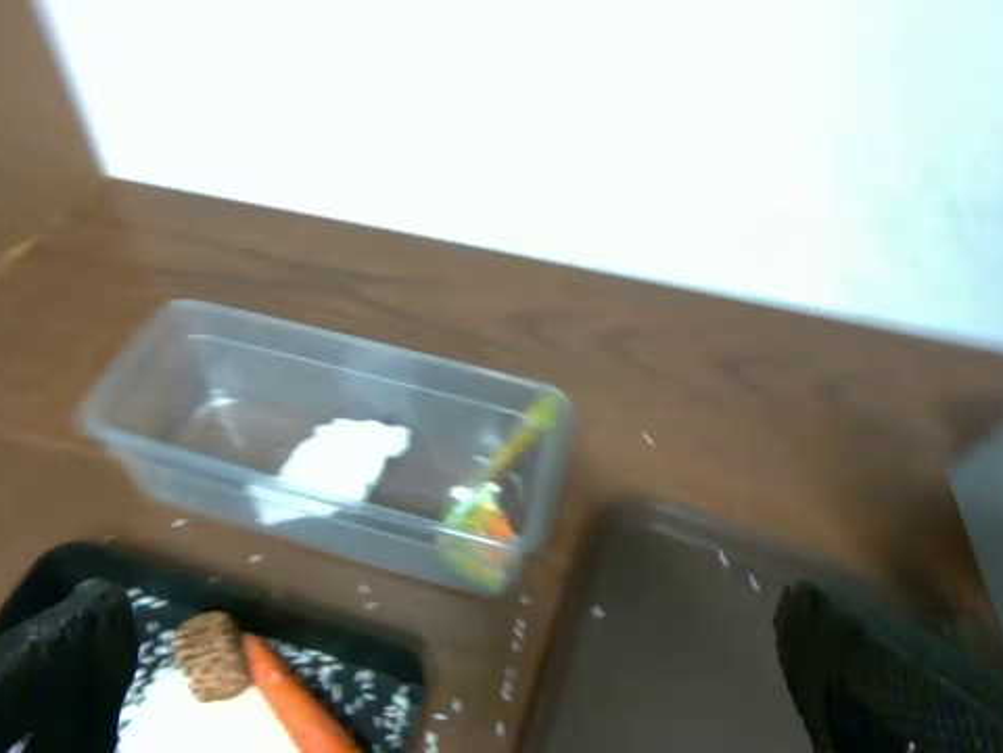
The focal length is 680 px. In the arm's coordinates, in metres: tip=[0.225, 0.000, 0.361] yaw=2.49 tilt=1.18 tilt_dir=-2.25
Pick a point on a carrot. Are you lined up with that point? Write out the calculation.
Carrot: pixel (310, 724)
Spot straight below the gripper: below the image
Error right in the image ≈ -0.063 m
Error up in the image ≈ 0.070 m
Image right, in the arm's axes = (cos(yaw), sin(yaw)) = (cos(2.49), sin(2.49)) = (-0.795, 0.606)
Image up, in the arm's axes = (-sin(yaw), cos(yaw)) = (-0.606, -0.795)
Move = error right × image right + error up × image up = -0.063 × (-0.795, 0.606) + 0.070 × (-0.606, -0.795) = (0.008, -0.094) m
Goal = tip + move = (0.225, 0.000) + (0.008, -0.094) = (0.233, -0.094) m
Length of the move = √(0.008² + (-0.094)²) = 0.094 m
Lined up (within 0.02 m)? 0.094 ≥ 0.02, so no
